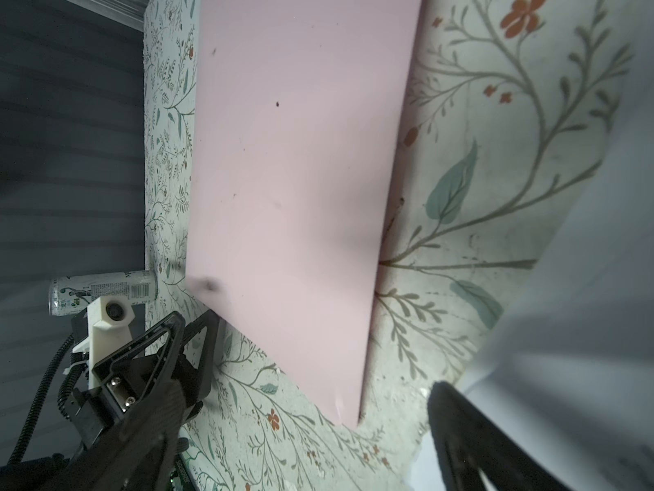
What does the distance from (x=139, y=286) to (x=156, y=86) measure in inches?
12.97

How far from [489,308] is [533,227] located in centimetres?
3.1

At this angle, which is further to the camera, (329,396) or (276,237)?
(276,237)

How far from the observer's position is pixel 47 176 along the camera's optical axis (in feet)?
1.54

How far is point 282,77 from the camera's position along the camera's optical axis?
0.608 feet

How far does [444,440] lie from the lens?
3.51 inches

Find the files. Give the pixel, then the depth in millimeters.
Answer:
[628, 318], 84 millimeters

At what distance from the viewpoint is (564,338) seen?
9.3 cm

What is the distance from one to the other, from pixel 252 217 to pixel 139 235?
51.0 cm

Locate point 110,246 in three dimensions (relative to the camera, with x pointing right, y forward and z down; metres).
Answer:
(-0.457, 0.546, 0.001)

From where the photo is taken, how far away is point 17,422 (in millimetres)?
473

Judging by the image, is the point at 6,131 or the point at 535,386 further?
the point at 6,131

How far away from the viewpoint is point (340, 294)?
0.532 feet

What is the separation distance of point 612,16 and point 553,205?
0.168 ft

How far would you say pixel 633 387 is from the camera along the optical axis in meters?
0.08

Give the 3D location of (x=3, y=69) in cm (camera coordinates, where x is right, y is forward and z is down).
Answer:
(-55.0, 41.9, -28.0)

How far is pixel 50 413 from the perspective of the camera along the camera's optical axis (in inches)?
19.86

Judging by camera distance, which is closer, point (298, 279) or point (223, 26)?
point (298, 279)
